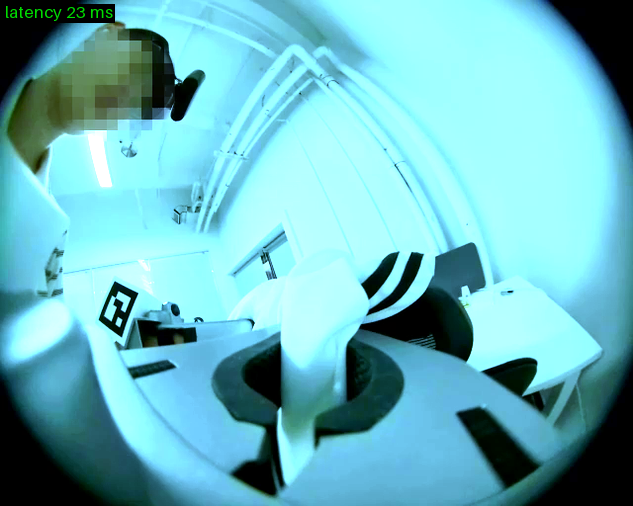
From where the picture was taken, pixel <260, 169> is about 1.6 meters away.
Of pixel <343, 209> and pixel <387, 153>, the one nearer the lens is pixel <387, 153>.
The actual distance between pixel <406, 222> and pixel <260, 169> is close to 1.7 meters.
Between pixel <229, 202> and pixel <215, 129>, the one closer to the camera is pixel <215, 129>.
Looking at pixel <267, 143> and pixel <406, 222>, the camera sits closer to pixel <406, 222>.
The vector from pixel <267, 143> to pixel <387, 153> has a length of 1.4 meters.
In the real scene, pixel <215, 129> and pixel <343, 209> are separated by 2.2 meters, point to point.
